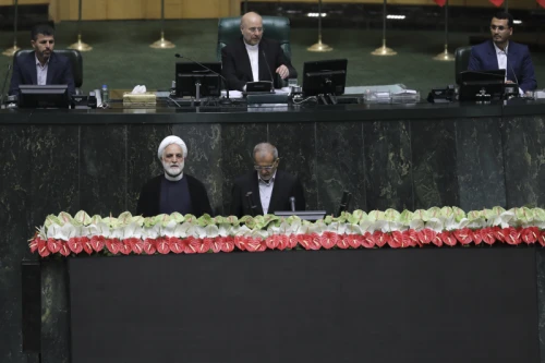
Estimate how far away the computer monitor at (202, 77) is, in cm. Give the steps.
Edge pixels: (175, 79), (221, 79)
Physical size parallel to the image plane ≈ 34.4 cm
Size in pixels = 221 − 175 = 46 px
Focal length ≈ 2550 px
Distance = focal length × physical size ÷ size in pixels = 2550 × 34.4 ÷ 46 = 1907.0 cm
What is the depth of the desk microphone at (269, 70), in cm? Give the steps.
Edge pixels: (264, 51), (273, 91)
Physical size parallel to the image plane ≈ 33.2 cm
Size in pixels = √((273 − 264)² + (91 − 51)²) = 41 px
Distance = focal length × physical size ÷ size in pixels = 2550 × 33.2 ÷ 41 = 2064.9 cm
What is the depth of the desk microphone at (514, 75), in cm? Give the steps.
Edge pixels: (505, 48), (521, 95)
Physical size parallel to the image plane ≈ 38.4 cm
Size in pixels = √((521 − 505)² + (95 − 48)²) = 50 px
Distance = focal length × physical size ÷ size in pixels = 2550 × 38.4 ÷ 50 = 1958.4 cm
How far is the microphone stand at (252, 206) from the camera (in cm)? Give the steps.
Edge pixels: (250, 191), (253, 216)
Physical size parallel to the image plane ≈ 14.5 cm
Size in pixels = √((253 − 250)² + (216 − 191)²) = 25 px
Distance = focal length × physical size ÷ size in pixels = 2550 × 14.5 ÷ 25 = 1479.0 cm
